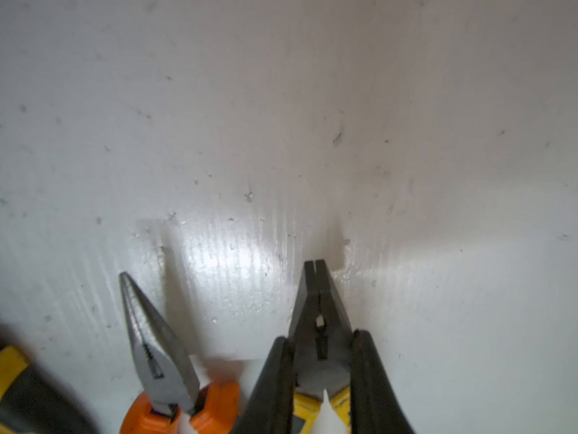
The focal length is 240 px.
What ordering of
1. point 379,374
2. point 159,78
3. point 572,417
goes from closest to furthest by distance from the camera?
point 379,374 < point 159,78 < point 572,417

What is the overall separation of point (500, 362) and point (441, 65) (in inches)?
7.00

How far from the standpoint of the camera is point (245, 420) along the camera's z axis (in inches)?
2.41

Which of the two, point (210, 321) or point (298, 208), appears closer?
point (298, 208)

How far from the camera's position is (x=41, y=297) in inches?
4.41

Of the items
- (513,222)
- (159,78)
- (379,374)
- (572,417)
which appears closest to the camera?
(379,374)

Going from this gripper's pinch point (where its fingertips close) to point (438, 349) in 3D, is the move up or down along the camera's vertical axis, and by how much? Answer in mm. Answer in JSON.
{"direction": "down", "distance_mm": 26}

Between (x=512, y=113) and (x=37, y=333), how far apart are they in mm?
219

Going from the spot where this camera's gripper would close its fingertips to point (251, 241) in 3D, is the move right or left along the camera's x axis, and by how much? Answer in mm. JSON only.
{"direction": "left", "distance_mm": 27}

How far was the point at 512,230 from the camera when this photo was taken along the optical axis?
4.31 inches

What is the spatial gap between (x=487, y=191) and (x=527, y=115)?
1.26 inches

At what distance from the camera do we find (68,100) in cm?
8.4

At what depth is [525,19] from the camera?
0.077 m

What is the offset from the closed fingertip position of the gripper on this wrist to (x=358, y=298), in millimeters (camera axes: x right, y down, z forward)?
(24, -10, 26)

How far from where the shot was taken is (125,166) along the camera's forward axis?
92 millimetres

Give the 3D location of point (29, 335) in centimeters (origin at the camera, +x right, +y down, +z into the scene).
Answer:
(-11.1, 4.8, 12.0)

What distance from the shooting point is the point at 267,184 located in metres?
0.096

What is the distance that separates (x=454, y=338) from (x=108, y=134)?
0.624ft

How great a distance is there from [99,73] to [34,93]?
0.79 inches

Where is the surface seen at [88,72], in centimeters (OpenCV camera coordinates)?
(-6.0, -4.1, 8.1)

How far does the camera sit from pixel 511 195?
10.3 centimetres

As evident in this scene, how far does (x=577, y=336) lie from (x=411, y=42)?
0.210 metres

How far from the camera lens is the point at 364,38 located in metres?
0.079

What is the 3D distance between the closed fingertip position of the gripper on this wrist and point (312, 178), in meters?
0.063

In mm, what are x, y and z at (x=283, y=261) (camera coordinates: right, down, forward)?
(-1, 18, 111)

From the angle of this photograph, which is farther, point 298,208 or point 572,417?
point 572,417
